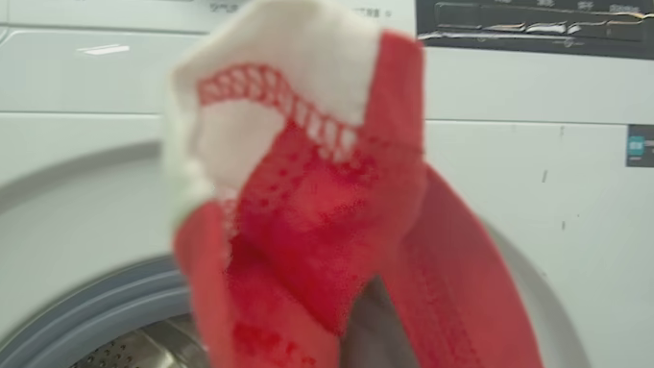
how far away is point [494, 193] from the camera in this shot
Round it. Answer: Around 27 centimeters.
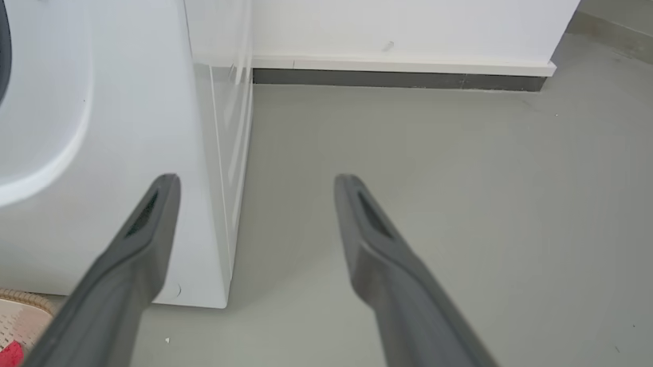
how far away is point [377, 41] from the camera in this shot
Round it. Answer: Around 89 centimeters.
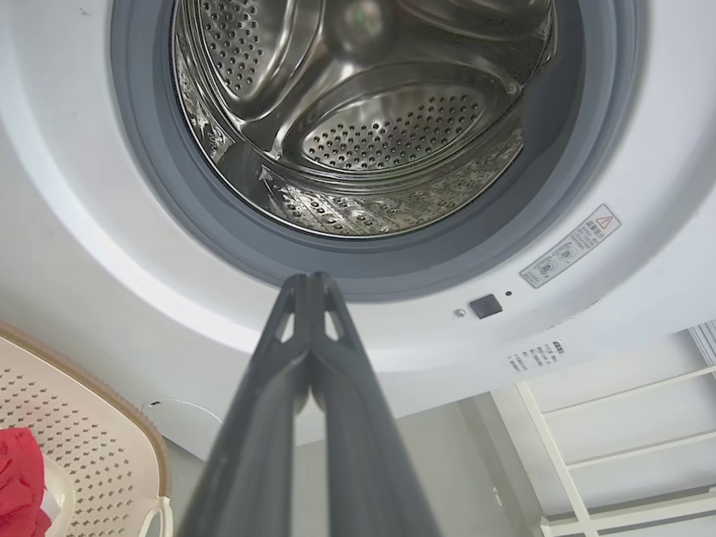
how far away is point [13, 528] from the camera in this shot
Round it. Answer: Around 33 centimeters.
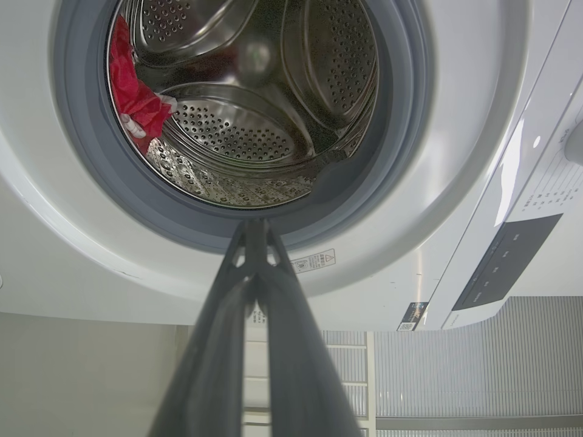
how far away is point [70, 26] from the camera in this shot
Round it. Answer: Around 22 centimeters.
